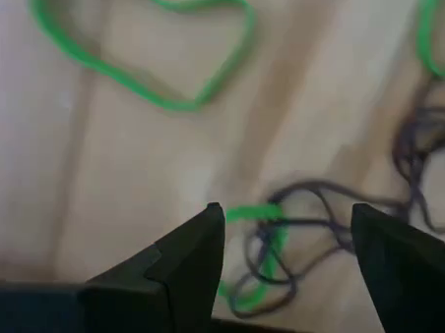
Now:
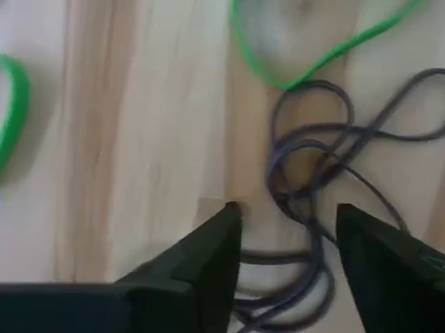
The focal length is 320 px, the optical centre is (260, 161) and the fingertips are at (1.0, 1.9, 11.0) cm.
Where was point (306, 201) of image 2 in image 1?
[416, 163]
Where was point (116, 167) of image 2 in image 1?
[290, 109]
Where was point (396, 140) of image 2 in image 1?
out of view
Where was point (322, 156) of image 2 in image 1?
out of view
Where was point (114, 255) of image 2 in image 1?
[263, 177]
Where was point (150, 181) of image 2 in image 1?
[308, 127]
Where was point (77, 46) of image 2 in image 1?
[300, 5]
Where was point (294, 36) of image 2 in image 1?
out of view
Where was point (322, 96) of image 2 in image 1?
out of view
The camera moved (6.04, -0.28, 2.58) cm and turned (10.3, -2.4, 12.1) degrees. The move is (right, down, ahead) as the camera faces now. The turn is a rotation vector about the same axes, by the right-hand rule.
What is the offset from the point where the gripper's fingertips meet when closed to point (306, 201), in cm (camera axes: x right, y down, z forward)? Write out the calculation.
Same point in image 1: (416, 163)
Lens distortion: small
With the camera's turn undone = (416, 163) rotated by (-10.3, 2.4, -12.1) degrees = (437, 186)
Disparity in x = 437 - 306 = 131 px
Pixels from centre = 437 - 260 = 177 px
Depth = (focal length * move right - pixels from centre * move ahead) / disparity = (320 * 6.04 - 177 * 2.58) / 131 = (1932.8 - 456.66) / 131 = 1476.14 / 131 = 11.3 cm
Right of the camera = (x - centre x) * depth / focal length = (306 - 260) * 11.3 / 320 = 1.6 cm
Down from the camera = (y - centre y) * depth / focal length = (201 - 161) * 11.3 / 320 = 1.4 cm
Offset = (right, down, depth) - fingertips = (1.6, 1.4, 11.3) - (1.0, 1.9, 11.0) = (0.6, -0.5, 0.3) cm
Between the fingers? yes
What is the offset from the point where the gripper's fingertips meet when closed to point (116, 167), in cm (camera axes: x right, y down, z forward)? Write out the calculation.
Same point in image 1: (290, 109)
Lens distortion: small
With the camera's turn undone = (290, 109) rotated by (-10.3, 2.4, -12.1) degrees = (298, 160)
Disparity in x = 298 - 116 = 182 px
Pixels from centre = 298 - 260 = 38 px
Depth = (focal length * move right - pixels from centre * move ahead) / disparity = (320 * 6.04 - 38 * 2.58) / 182 = (1932.8 - 98.04) / 182 = 1834.76 / 182 = 10.1 cm
Right of the camera = (x - centre x) * depth / focal length = (116 - 260) * 10.1 / 320 = -4.5 cm
Down from the camera = (y - centre y) * depth / focal length = (167 - 161) * 10.1 / 320 = 0.2 cm
Offset = (right, down, depth) - fingertips = (-4.5, 0.2, 10.1) - (1.0, 1.9, 11.0) = (-5.5, -1.7, -0.9) cm
Between the fingers? no
